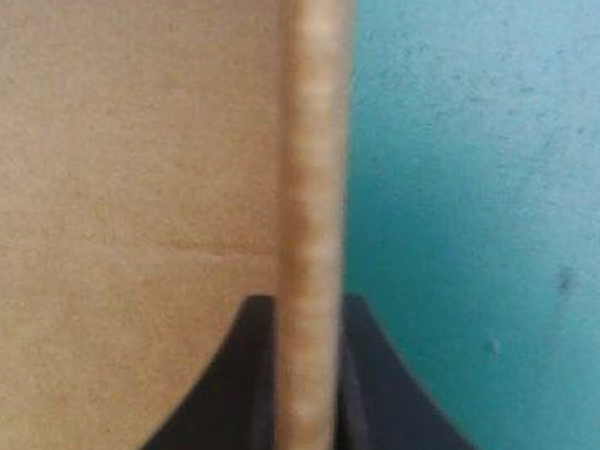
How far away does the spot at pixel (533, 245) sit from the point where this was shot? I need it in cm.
That's 32.5 centimeters.
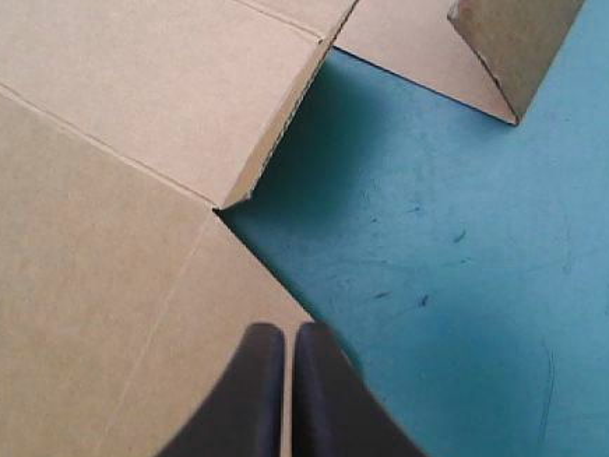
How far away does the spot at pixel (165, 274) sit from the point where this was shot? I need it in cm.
That's 33.7 centimeters.
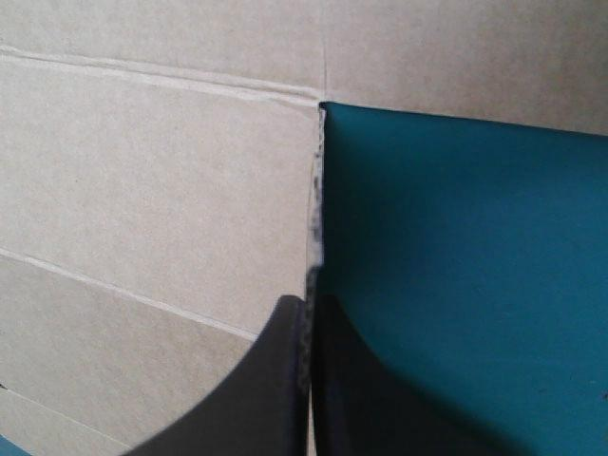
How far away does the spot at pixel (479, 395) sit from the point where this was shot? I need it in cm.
That's 17.5 centimeters.
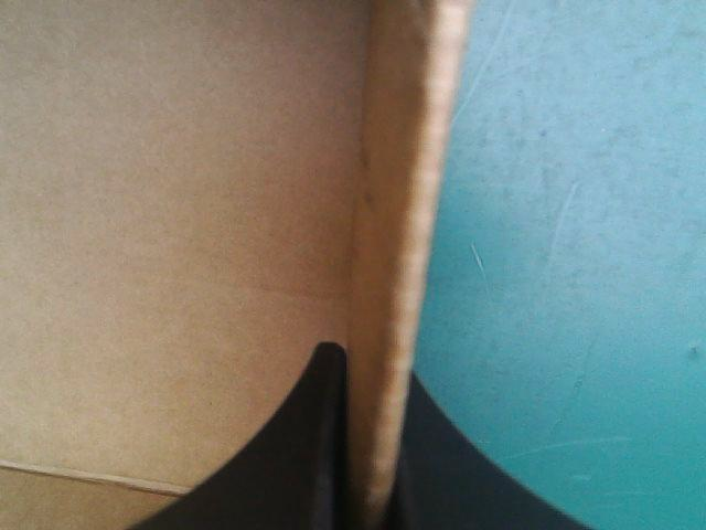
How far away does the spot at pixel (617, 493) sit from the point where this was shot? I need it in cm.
That's 18.9 centimeters.
